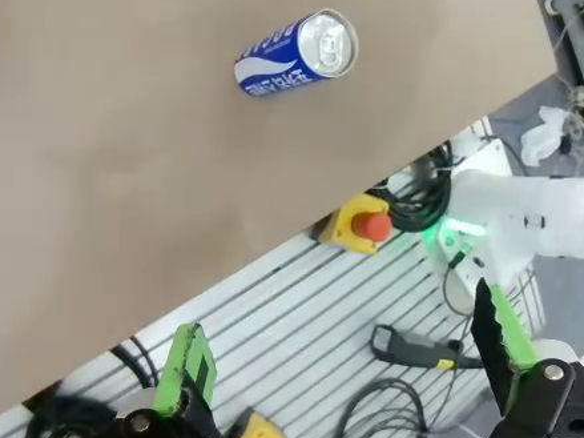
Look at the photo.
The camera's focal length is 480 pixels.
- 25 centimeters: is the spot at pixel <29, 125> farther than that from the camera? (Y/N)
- Y
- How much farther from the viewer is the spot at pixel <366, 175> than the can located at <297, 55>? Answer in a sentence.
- The depth of the spot at pixel <366, 175> minus the depth of the can located at <297, 55> comes out to 18.6 centimeters.
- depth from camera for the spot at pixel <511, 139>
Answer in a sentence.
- Relative to the camera, the spot at pixel <511, 139> sits at a depth of 198.1 centimeters.
